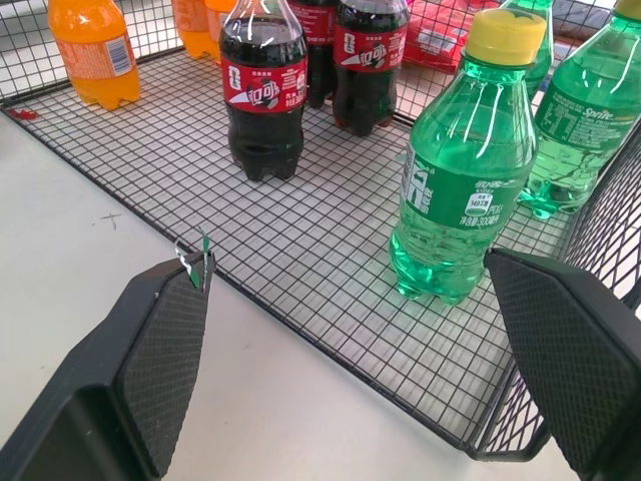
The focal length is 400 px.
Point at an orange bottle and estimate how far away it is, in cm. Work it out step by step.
Location: (87, 29)
Edges: (63, 60), (130, 41)
Size in the image = √((130 − 63)² + (60 − 41)²) = 70 px
Actual size ≈ 6.1 cm
Depth = focal length × actual size / size in the image = 400 × 6.1 / 70 = 34.9 cm
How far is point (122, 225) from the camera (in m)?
0.293
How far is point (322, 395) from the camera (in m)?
0.214
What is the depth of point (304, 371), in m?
0.223
